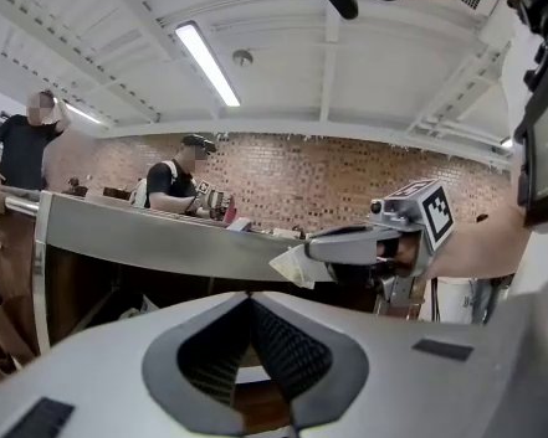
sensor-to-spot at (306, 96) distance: 2.08 metres
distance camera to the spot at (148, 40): 1.05 metres
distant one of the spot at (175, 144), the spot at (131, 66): the spot at (175, 144)
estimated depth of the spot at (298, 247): 0.22 metres
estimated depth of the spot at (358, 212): 2.28 metres
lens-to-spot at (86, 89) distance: 1.64 metres
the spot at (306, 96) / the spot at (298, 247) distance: 2.45 metres
